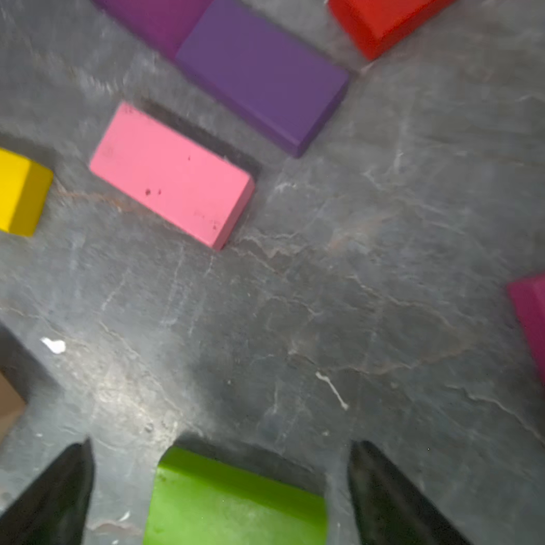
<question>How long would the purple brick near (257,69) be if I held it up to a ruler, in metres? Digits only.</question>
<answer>0.061</answer>
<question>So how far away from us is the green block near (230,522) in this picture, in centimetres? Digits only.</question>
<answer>11.9</answer>
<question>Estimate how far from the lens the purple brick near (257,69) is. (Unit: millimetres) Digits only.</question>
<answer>128</answer>
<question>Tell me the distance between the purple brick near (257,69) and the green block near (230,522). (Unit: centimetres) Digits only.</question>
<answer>14.9</answer>
